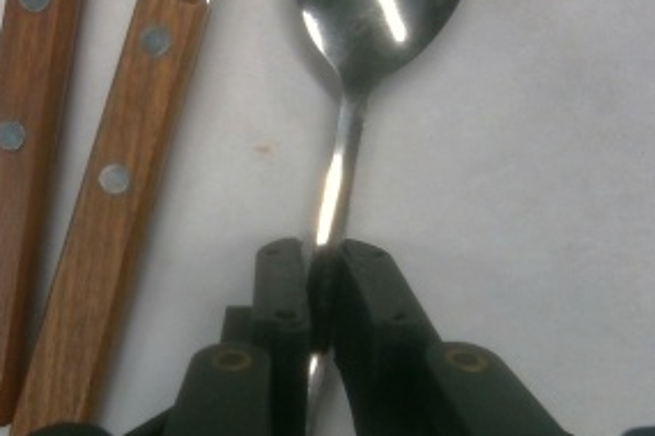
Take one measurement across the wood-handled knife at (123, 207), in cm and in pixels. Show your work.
Physical size ≈ 1.4 cm
Endpoints: (80, 194), (150, 215)
Size in pixels = √((150 - 80)² + (215 - 194)²) = 73 px
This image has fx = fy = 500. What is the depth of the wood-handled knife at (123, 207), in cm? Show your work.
Depth = focal length · physical size / size in pixels = 500 · 1.4 / 73 = 9.6 cm
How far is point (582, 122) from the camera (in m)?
0.106
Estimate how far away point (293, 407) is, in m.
0.072
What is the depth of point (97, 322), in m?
0.100
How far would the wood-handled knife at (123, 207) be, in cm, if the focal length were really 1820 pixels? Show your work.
Depth = focal length · physical size / size in pixels = 1820 · 1.4 / 73 = 34.9 cm
